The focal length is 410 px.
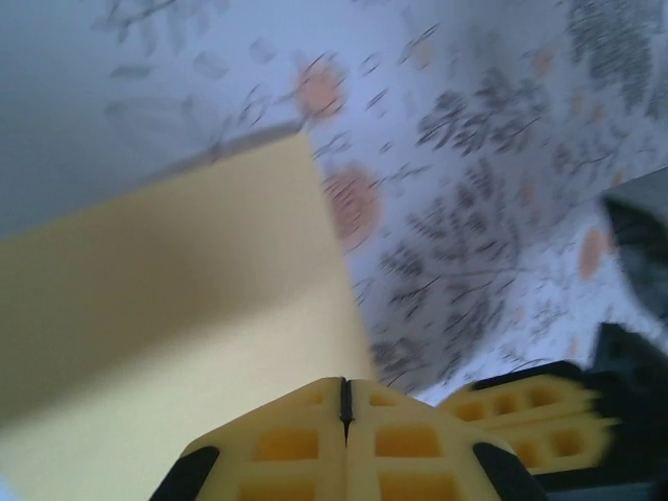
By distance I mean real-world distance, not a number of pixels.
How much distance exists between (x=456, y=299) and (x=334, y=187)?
87 mm

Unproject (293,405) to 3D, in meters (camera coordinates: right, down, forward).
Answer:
(-0.008, 0.029, 0.077)

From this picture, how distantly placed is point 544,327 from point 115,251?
241mm

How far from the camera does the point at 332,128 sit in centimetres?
12.7

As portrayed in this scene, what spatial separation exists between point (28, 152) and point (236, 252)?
0.05 metres

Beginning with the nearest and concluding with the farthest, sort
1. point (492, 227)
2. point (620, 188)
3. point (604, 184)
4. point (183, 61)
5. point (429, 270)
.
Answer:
point (183, 61) < point (620, 188) < point (429, 270) < point (492, 227) < point (604, 184)

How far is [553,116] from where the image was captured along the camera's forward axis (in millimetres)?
215

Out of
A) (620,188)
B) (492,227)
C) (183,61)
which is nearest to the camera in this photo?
(183,61)

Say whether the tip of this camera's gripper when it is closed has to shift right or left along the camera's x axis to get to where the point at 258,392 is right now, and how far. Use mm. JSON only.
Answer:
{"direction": "left", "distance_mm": 26}

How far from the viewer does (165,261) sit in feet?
0.33

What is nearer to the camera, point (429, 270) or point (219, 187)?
point (219, 187)

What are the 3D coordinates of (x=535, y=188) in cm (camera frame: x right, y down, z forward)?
(10.5, -3.3, 21.5)

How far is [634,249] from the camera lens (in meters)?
0.12

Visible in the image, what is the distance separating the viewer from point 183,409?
11.1 centimetres

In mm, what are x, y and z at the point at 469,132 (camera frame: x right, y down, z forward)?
(55, -50, 171)

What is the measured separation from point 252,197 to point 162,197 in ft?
0.08

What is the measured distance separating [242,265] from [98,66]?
58 millimetres

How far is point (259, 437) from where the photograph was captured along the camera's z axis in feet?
0.23

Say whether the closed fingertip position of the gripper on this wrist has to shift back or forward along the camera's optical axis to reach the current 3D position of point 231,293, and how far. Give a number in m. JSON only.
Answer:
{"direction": "forward", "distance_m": 0.021}

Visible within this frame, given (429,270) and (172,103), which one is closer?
(172,103)

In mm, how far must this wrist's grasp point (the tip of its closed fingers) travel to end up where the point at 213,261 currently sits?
50

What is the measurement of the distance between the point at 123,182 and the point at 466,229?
0.452 ft

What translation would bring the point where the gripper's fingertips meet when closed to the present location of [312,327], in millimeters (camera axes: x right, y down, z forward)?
(-10, -9, 41)

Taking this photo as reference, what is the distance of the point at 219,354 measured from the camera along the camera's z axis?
0.12 metres

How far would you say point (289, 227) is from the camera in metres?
0.12

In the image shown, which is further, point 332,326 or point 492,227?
point 492,227

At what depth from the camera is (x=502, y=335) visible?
0.713ft
